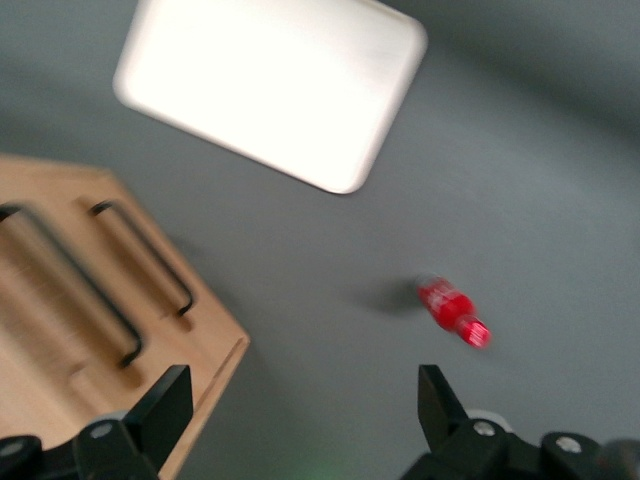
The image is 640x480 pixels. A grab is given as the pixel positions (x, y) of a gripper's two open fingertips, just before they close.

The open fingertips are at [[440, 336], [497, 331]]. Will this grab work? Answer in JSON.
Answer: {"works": true}

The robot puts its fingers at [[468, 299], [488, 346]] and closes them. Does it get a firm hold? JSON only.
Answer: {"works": true}

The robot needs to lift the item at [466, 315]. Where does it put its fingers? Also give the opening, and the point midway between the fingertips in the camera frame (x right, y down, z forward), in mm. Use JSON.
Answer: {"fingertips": [[455, 353], [470, 297]], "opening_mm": 71, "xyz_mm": [163, 100, 452]}

